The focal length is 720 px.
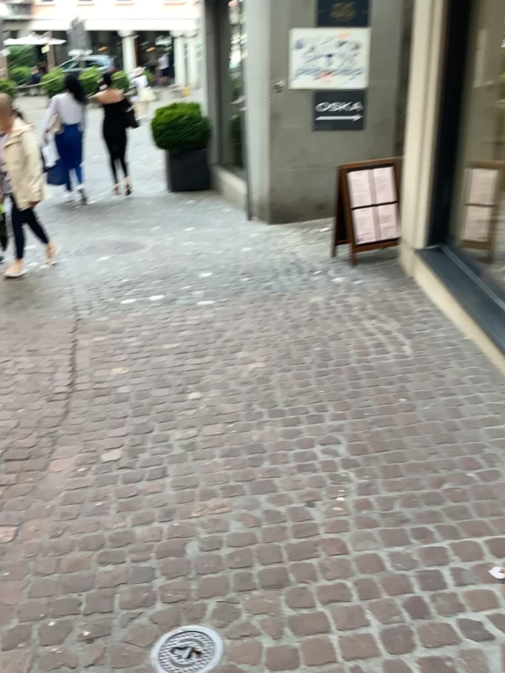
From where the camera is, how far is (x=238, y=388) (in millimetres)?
3771

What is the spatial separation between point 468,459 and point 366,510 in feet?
1.85

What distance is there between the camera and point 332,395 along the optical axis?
11.9 feet

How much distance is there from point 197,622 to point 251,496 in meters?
0.69

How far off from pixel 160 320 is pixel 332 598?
295 cm

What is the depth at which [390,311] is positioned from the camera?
4.85 m

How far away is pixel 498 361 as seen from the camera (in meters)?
3.81

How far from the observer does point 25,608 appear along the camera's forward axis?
7.36 feet

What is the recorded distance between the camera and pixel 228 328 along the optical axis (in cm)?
469

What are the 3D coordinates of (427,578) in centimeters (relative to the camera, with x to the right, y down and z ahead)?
(55, 76, 227)

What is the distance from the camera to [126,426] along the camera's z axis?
342 centimetres

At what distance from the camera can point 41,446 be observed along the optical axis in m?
3.26

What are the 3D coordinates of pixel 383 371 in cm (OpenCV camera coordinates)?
(71, 19, 386)

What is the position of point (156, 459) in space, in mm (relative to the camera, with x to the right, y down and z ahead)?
(-406, 525, 3101)

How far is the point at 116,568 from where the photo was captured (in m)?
2.41
